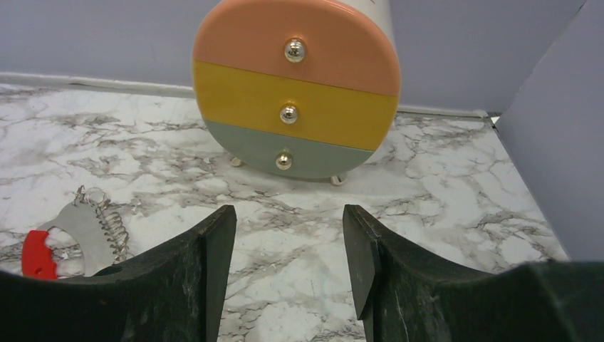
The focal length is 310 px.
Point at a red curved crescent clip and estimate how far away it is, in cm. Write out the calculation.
Location: (38, 266)
Opposite edges: (22, 255), (51, 255)
Span in the image = 51 - 22 = 29 px
True span ~ 3.2 cm
Depth = focal length * true span / span in the image = 310 * 3.2 / 29 = 34.2 cm
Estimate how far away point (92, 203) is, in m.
0.394
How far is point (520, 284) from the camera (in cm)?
3.6
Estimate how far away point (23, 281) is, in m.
0.041
